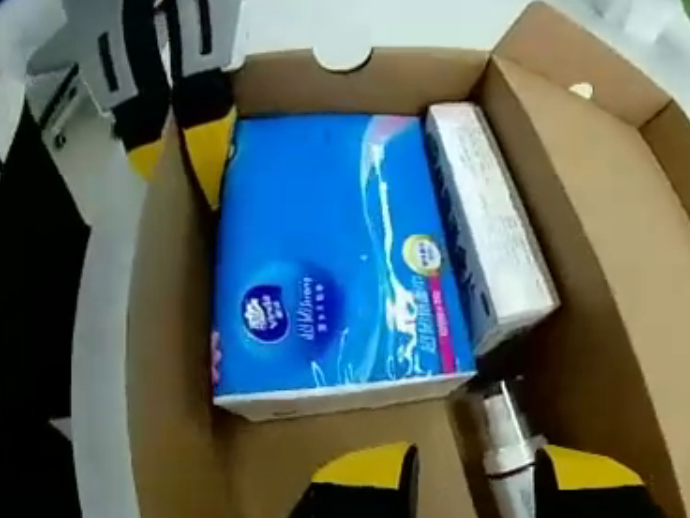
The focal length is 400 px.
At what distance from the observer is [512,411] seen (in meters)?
0.149

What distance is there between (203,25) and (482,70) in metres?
0.136

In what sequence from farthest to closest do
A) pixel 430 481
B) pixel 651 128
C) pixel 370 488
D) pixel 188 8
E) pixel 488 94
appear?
pixel 651 128
pixel 488 94
pixel 430 481
pixel 188 8
pixel 370 488

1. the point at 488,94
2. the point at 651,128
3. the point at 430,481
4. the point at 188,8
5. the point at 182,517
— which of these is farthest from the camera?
the point at 651,128

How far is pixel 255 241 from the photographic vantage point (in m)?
0.150

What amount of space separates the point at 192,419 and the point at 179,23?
15.0 cm

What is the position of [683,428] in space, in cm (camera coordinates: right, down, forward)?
(10.9, 5.9, 8.7)

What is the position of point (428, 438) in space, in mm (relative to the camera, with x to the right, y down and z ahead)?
(35, 83, 167)

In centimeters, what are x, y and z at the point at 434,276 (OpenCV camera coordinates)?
(3.3, 0.7, 14.6)

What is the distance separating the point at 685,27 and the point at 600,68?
914 millimetres

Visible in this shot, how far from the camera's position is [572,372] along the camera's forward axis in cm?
12.6

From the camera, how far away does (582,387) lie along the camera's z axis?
0.396 ft

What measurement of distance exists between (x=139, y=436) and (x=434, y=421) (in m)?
0.131

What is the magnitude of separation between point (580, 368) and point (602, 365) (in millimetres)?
12

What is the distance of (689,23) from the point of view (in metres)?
0.622

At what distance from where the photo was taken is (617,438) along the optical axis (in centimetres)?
10.1

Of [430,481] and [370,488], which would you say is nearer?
[370,488]

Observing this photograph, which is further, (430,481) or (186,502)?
(430,481)

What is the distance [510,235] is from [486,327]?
0.039m

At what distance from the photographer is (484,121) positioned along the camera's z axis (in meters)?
0.179

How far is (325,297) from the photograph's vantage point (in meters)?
0.138

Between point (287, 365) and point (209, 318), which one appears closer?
point (287, 365)

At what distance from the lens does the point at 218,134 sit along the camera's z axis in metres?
0.159
